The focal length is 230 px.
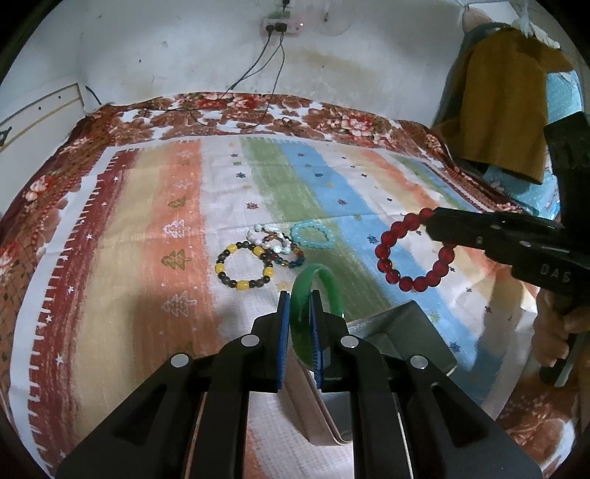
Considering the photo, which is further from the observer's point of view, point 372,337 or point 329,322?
point 372,337

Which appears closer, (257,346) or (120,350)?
(257,346)

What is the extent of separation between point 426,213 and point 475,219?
3.7cm

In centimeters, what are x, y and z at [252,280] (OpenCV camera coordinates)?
(-5.8, 4.6, 27.6)

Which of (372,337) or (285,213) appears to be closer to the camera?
(372,337)

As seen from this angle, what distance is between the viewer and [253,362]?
7.3 cm

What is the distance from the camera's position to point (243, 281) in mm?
272

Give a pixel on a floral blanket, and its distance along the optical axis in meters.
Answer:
(332, 118), 0.919 meters

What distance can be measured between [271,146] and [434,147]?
3.335 feet

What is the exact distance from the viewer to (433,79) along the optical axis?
3.289 feet

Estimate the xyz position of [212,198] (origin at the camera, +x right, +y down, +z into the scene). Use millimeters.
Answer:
(-157, -82, 385)

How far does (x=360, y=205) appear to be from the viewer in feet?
1.559

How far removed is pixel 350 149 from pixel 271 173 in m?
0.408

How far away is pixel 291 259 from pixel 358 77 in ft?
3.803

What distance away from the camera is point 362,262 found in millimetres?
347

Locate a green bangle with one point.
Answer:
[325, 284]

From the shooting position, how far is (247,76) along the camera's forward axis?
826 mm

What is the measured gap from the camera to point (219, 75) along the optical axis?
0.778m

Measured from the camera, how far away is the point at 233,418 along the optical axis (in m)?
0.045
